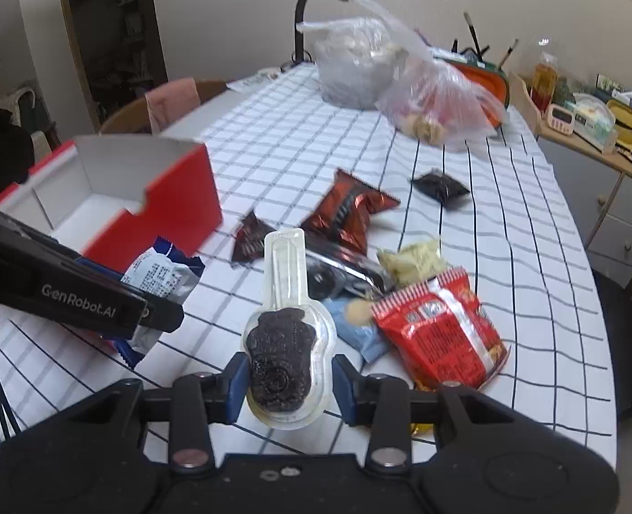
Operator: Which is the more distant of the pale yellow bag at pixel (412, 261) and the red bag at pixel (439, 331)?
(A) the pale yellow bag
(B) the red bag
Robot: (A)
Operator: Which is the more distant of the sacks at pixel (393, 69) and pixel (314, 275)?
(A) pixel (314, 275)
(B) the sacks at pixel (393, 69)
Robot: (B)
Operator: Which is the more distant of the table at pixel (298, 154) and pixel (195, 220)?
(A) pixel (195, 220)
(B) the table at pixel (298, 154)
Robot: (B)
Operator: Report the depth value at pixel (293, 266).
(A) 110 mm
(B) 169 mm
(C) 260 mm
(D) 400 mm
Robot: (B)
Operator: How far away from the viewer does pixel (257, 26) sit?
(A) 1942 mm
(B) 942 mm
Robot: (B)
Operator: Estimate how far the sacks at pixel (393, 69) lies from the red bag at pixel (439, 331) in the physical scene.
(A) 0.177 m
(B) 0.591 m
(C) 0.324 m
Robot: (B)
